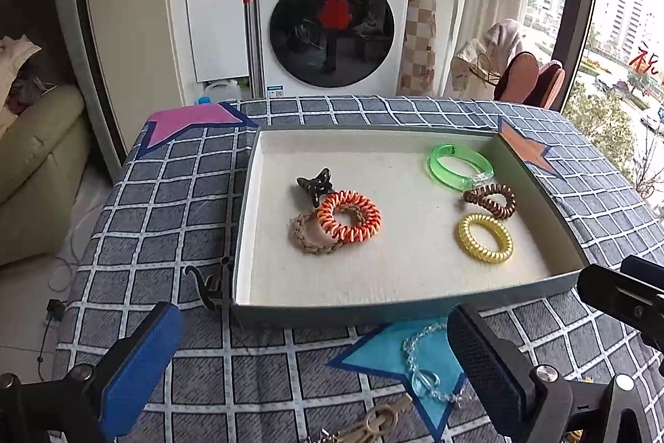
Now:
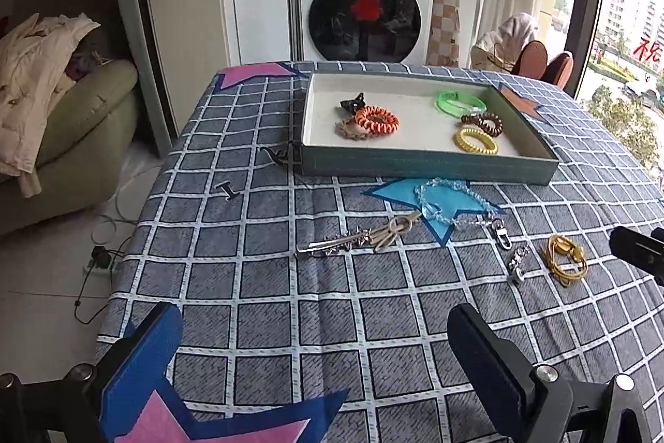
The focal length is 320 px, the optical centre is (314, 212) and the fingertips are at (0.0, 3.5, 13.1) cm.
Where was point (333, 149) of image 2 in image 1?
[281, 308]
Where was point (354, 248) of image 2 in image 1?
out of view
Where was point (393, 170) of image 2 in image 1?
[371, 314]
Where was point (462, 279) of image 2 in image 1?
out of view
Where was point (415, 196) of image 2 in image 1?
[404, 358]
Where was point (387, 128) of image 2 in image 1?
[364, 232]
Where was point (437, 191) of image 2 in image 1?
[434, 346]
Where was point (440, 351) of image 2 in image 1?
out of view
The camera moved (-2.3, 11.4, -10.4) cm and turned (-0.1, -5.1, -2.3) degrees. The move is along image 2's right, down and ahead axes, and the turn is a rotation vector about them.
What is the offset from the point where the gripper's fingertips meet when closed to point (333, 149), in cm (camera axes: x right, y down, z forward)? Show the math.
In image 1: (281, 308)
Lens distortion: small
With the camera's turn undone = (281, 308) rotated by (0.1, 5.1, 2.3) degrees = (306, 306)
Disparity in y = 306 - 149 = 157 px
Pixels from centre = 306 - 212 = 94 px
Depth = (focal length × move down - pixels from centre × move ahead) / disparity = (320 × 11.4 - 94 × (-10.4)) / 157 = (3648 - (-977.6)) / 157 = 4625.6 / 157 = 29.5 cm
Right of the camera = (x - centre x) × depth / focal length = (333 - 314) × 29.5 / 320 = 1.8 cm
Down from the camera = (y - centre y) × depth / focal length = (149 - 212) × 29.5 / 320 = -5.8 cm
From the fingertips = (right, down, depth) - fingertips = (1.8, -5.8, 29.5) - (0.0, 3.5, 13.1) = (1.8, -9.3, 16.4) cm
If I closed now, would that point be between the fingertips? no
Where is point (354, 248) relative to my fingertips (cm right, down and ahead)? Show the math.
In image 1: out of view, so can't triangulate
Depth by eye ≈ 24.9 cm
Right of the camera = (x - centre x) × depth / focal length = (354 - 314) × 24.9 / 320 = 3.1 cm
Down from the camera = (y - centre y) × depth / focal length = (248 - 212) × 24.9 / 320 = 2.8 cm
From the fingertips = (right, down, depth) - fingertips = (3.1, 2.8, 24.9) - (0.0, 3.5, 13.1) = (3.1, -0.7, 11.8) cm
If I closed now, would that point be between the fingertips? no
